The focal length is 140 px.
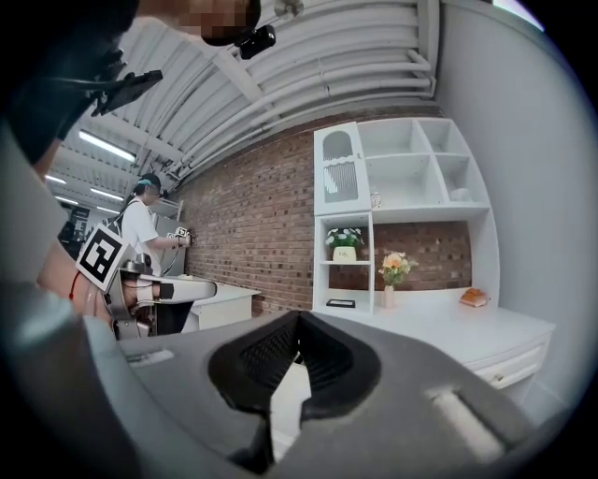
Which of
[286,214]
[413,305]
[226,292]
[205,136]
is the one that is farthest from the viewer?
[205,136]

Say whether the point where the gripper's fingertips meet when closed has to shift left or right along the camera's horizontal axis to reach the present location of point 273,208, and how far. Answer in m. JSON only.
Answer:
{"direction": "left", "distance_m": 0.251}

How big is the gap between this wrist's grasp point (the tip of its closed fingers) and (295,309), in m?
1.065

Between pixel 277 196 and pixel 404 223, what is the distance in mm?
1087

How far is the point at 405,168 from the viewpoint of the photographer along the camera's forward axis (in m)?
0.721

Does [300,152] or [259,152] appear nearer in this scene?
[300,152]

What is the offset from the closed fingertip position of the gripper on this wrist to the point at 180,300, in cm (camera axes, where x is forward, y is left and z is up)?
(3.3, 14.6, -2.5)

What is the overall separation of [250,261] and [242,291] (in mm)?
298

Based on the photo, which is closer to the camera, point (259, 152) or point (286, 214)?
point (286, 214)

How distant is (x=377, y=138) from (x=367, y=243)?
776mm

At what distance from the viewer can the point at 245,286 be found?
4.203ft

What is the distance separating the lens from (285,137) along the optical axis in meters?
1.440

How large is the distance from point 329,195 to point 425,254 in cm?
75.5

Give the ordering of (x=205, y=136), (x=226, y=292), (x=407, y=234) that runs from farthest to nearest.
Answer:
(x=205, y=136)
(x=226, y=292)
(x=407, y=234)

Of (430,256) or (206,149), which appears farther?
(206,149)

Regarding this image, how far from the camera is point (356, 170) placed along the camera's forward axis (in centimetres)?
70.8

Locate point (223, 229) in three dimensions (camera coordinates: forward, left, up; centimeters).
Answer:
(154.4, 90.8, 11.8)

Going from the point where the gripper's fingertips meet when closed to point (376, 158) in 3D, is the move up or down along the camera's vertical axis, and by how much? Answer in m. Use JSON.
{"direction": "up", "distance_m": 0.520}

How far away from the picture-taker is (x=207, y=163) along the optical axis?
2.016 meters

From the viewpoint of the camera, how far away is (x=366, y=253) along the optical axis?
0.859m

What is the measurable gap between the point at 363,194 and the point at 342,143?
394 mm

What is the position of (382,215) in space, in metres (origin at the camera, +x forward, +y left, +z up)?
(0.709, -0.452, 0.132)

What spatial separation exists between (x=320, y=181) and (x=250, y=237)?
35.00 inches

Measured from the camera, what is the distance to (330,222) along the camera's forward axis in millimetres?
793

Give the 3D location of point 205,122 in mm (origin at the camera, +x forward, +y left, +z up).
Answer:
(1494, 1422, 1751)

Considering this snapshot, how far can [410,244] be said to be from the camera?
0.806 meters

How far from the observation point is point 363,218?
70.2cm
